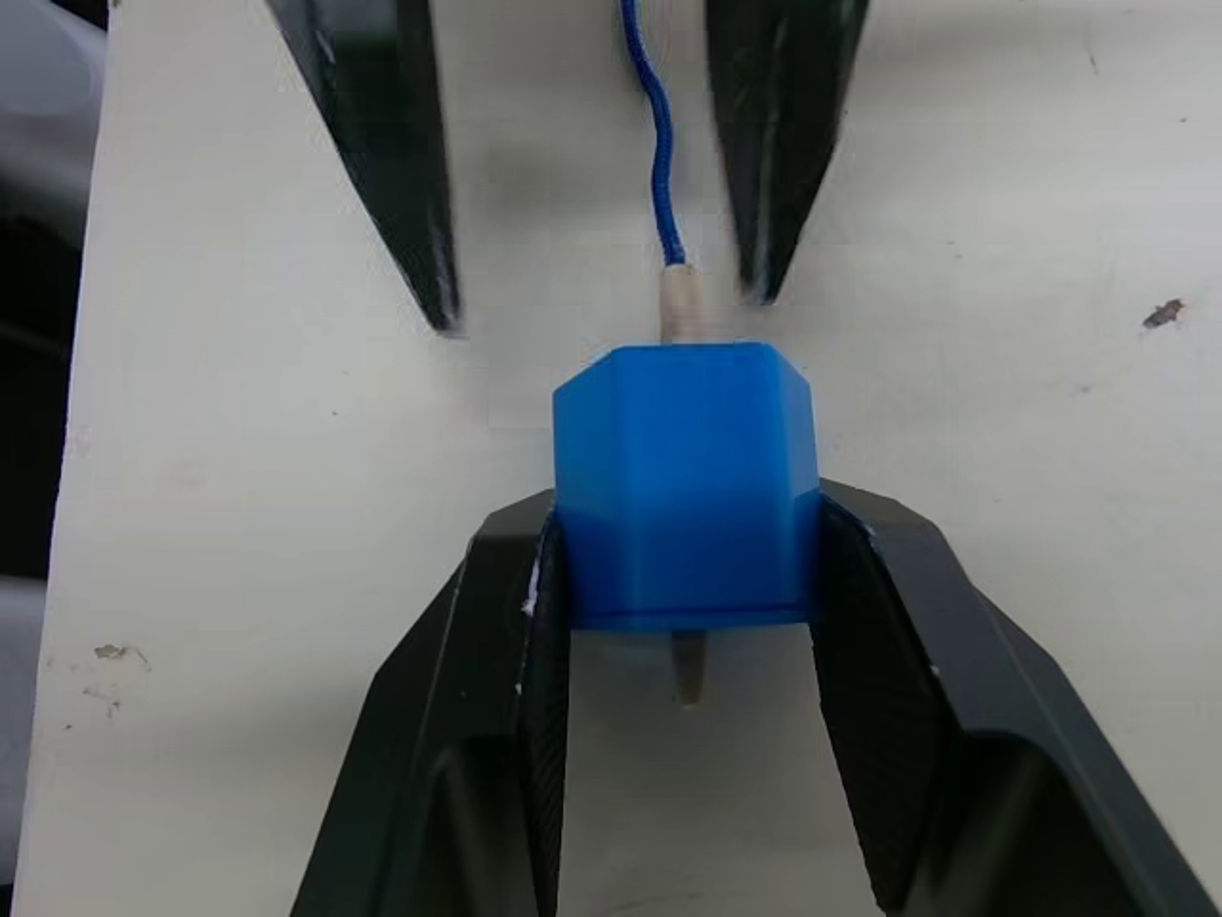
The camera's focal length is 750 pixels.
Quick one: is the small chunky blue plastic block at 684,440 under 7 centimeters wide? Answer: yes
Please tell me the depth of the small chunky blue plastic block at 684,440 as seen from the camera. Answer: roughly 7.9 centimeters
